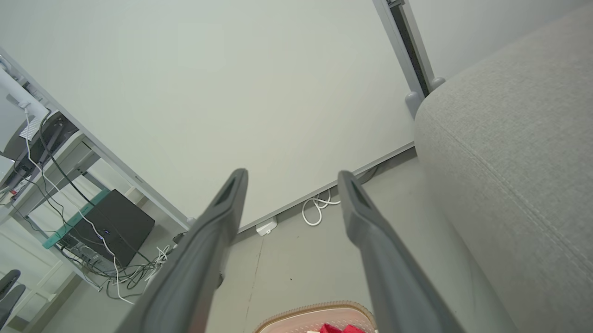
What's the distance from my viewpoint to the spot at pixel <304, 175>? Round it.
84 centimetres
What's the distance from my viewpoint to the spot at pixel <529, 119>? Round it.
24 centimetres
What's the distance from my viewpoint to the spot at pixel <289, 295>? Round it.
68 centimetres
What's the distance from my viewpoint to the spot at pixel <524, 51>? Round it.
32 centimetres
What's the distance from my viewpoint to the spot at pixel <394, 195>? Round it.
74 centimetres
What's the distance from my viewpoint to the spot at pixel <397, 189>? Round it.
75 centimetres
